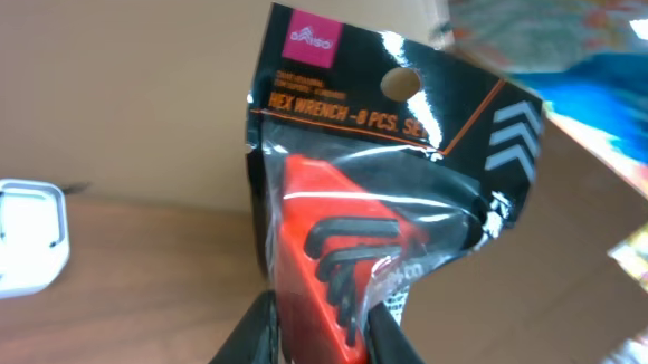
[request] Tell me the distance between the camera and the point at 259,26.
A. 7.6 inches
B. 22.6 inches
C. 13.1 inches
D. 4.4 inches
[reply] B
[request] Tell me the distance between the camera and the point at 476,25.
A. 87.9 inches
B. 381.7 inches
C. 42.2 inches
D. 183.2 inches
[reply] A
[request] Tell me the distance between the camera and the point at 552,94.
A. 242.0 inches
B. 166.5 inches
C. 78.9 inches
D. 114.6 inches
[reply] C
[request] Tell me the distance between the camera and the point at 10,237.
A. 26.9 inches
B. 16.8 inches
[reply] B
